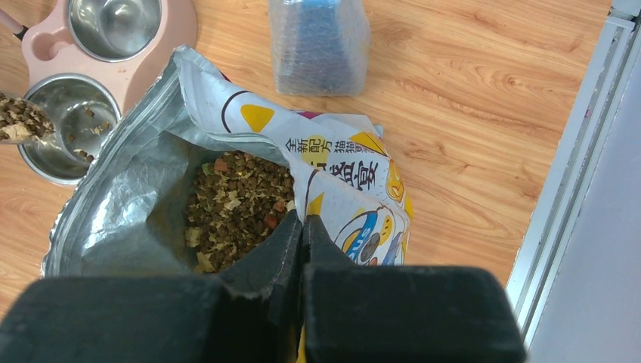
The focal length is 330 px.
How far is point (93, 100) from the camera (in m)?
0.41
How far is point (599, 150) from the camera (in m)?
0.45
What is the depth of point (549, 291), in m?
0.47
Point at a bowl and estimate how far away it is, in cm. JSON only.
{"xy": [114, 26], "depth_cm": 41.5}
